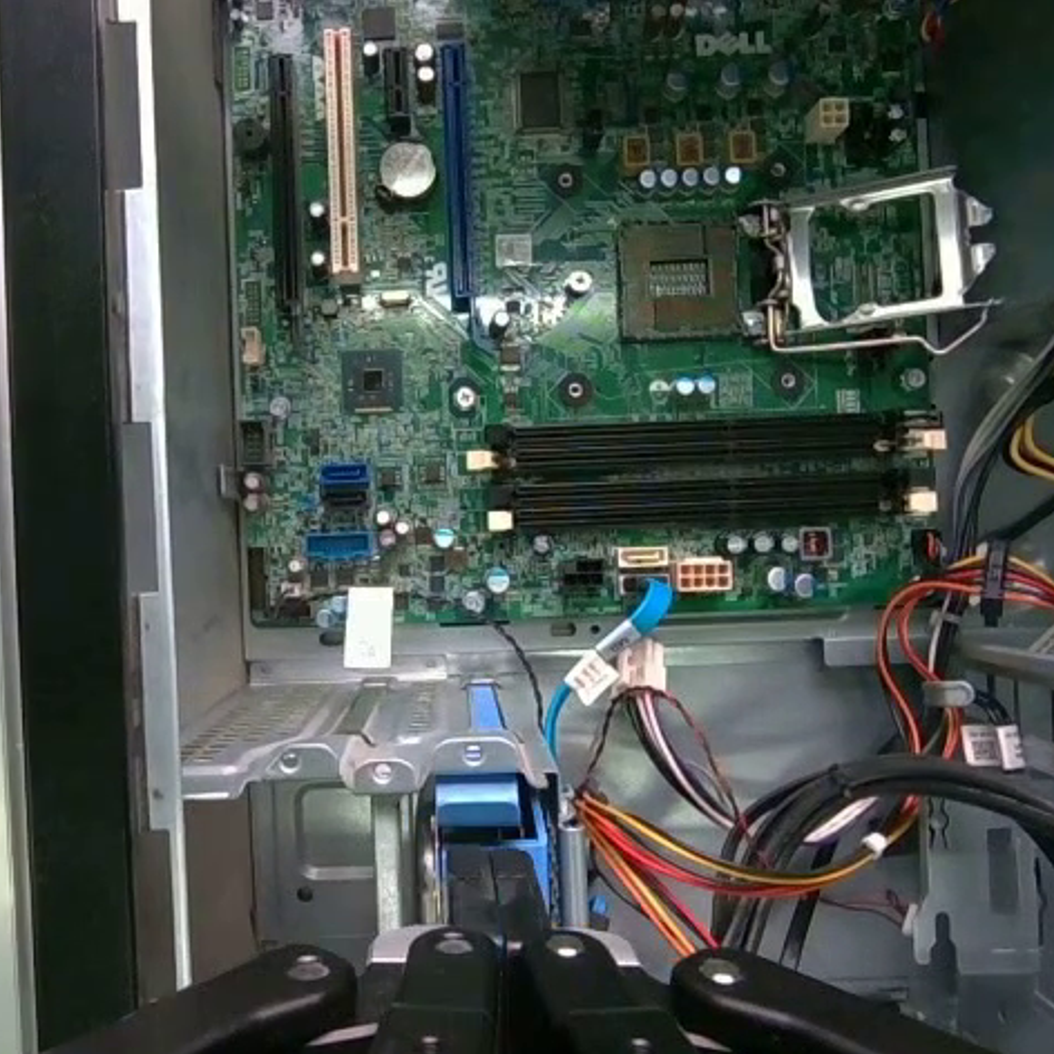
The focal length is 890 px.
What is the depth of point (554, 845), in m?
0.18
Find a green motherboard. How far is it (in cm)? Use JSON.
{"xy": [499, 271], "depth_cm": 31.4}
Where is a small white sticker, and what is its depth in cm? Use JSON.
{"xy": [369, 601], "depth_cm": 25.8}
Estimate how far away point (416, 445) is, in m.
0.31
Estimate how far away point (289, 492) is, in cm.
31.4
